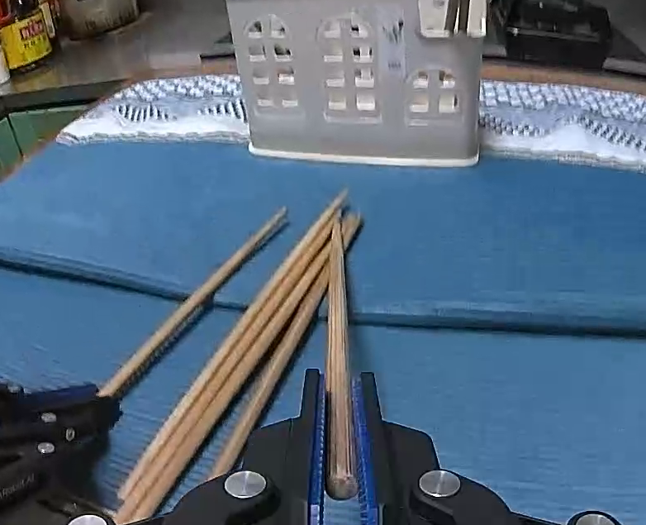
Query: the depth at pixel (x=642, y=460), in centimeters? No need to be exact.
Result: 19cm
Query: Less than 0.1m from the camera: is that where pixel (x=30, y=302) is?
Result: nope
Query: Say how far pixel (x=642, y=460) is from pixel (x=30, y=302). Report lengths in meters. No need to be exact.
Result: 0.38m
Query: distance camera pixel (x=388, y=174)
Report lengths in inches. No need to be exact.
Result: 15in
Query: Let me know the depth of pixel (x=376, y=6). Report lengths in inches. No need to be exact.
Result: 12in
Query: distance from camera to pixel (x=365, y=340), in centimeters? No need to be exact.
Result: 27cm
